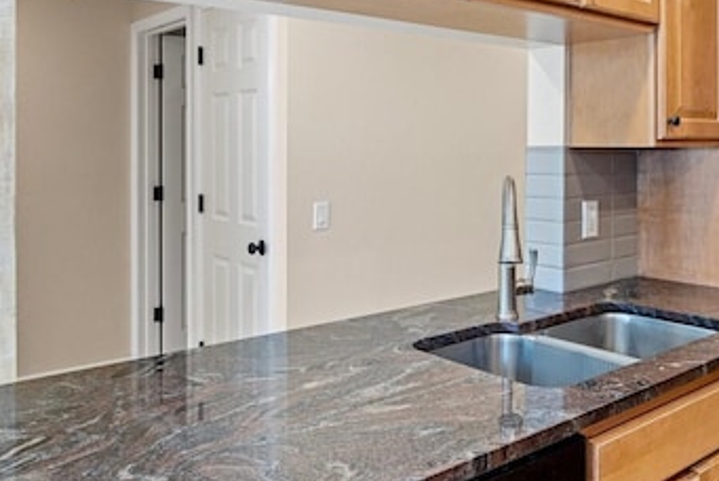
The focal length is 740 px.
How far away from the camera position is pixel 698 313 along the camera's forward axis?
74.8 inches

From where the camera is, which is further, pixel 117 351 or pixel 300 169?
pixel 117 351

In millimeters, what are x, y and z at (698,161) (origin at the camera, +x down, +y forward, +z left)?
(-250, 2242, -1093)

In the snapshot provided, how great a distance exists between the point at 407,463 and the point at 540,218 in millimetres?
1332

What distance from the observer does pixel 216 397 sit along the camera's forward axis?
4.66 ft

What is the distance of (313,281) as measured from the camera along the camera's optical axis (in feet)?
11.4

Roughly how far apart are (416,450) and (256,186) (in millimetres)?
2488

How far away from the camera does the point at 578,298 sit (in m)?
2.12

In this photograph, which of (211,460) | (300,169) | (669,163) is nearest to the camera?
(211,460)

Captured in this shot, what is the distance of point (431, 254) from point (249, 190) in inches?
39.0

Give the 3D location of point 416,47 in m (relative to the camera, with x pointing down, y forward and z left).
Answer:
(-0.99, 3.73, -0.29)

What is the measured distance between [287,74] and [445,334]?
188 cm

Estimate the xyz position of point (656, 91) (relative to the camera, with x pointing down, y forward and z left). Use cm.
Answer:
(-41, 191, -82)

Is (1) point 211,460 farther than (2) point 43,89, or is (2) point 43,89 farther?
(2) point 43,89

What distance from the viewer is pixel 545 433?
46.1 inches

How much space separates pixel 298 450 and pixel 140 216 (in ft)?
13.4

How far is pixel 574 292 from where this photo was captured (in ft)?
7.28

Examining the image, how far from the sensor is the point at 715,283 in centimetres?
223

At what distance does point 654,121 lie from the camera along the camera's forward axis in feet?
6.31

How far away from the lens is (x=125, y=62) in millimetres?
4946

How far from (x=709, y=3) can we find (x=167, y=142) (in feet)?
12.0

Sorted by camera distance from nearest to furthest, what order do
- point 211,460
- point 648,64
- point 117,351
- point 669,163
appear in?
point 211,460 < point 648,64 < point 669,163 < point 117,351

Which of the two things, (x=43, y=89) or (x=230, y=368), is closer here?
(x=230, y=368)
